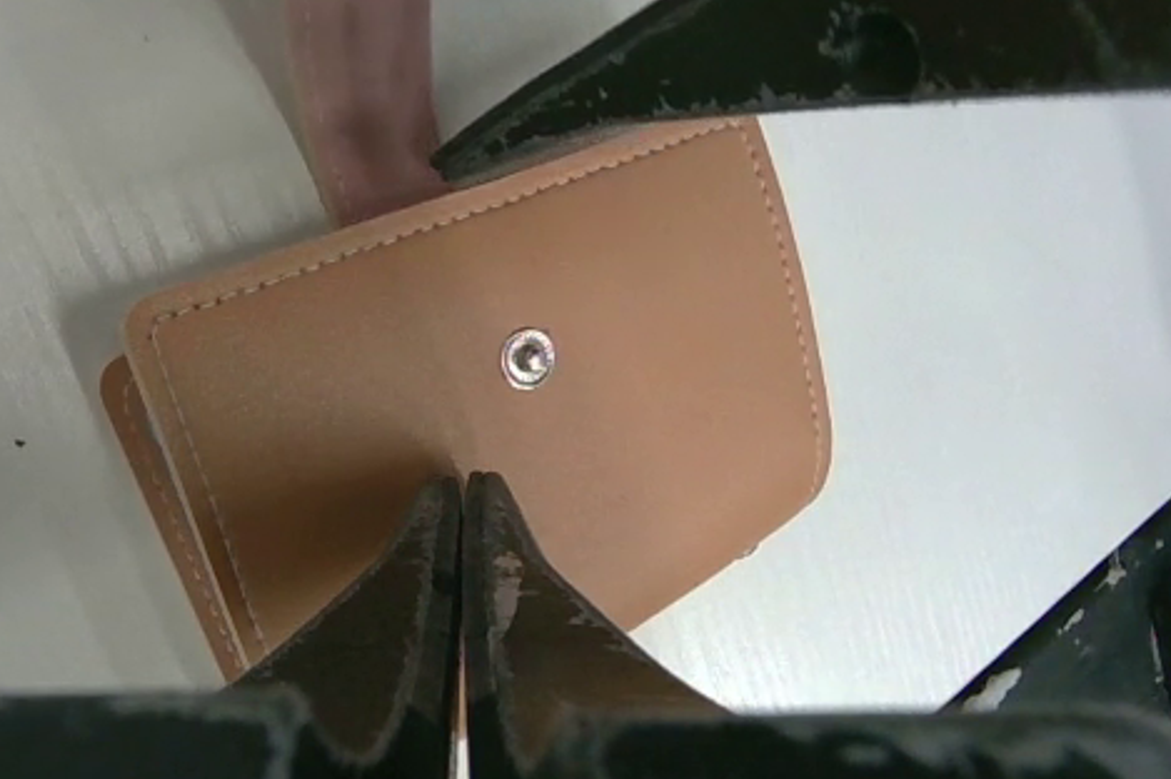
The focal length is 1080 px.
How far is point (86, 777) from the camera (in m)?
0.032
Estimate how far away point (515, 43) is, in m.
0.175
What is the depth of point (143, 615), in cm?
15.1
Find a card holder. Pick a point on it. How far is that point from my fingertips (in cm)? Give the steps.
Where the fingertips would meet: pixel (462, 500), depth ≈ 14.9 cm
Card holder: pixel (625, 385), depth ≈ 16.6 cm
Ahead = object depth - fingertip depth = 16.6 - 14.9 = 1.7 cm
Right of the fingertips ≈ 2.5 cm
Down from the fingertips ≈ -1.5 cm
Total distance = √(ahead² + right² + down²) = √(1.7² + 2.5² + (-1.5)²) = 3.4 cm
